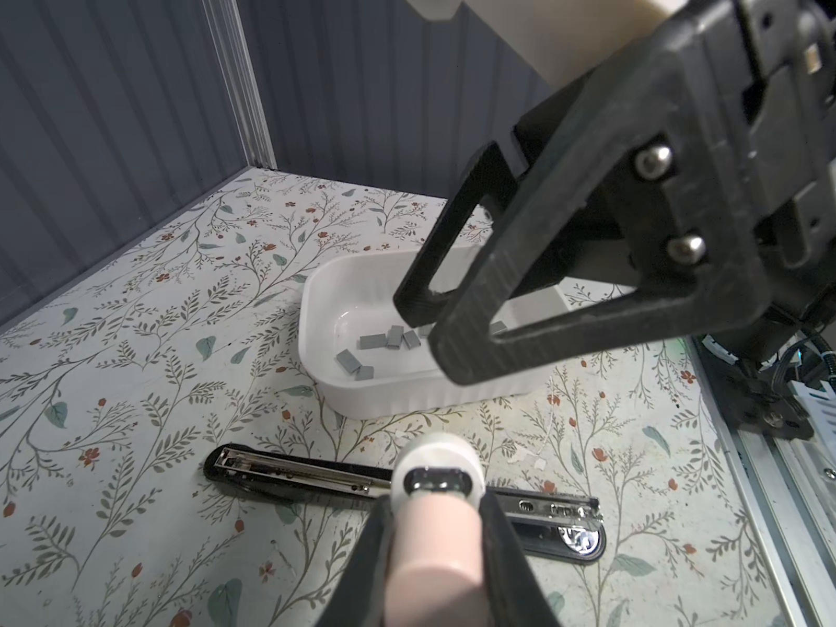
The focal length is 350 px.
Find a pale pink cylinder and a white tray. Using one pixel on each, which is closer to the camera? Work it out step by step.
Pale pink cylinder: at (434, 586), depth ≈ 6.8 cm
White tray: at (347, 308), depth ≈ 39.6 cm
Depths: 6.8 < 39.6
Closer: pale pink cylinder
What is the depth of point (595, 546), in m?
0.245
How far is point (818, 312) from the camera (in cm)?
30.2
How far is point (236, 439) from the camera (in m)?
0.295
